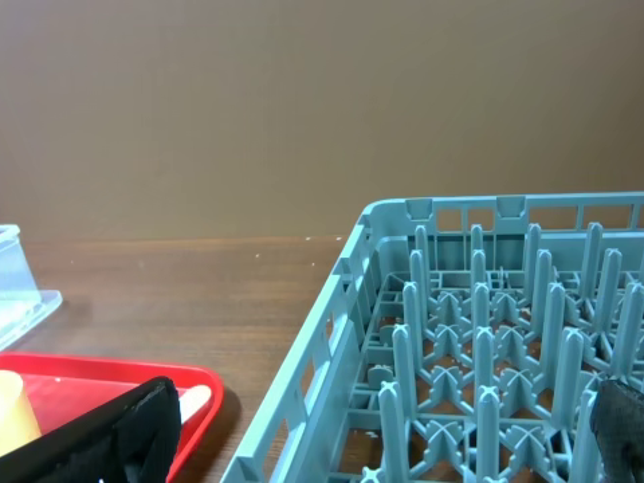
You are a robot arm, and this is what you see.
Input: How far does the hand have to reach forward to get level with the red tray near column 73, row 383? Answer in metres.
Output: Around 0.229 m.
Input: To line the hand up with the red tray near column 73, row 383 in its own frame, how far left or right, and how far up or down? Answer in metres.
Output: Left: 0.287 m, then down: 0.210 m.
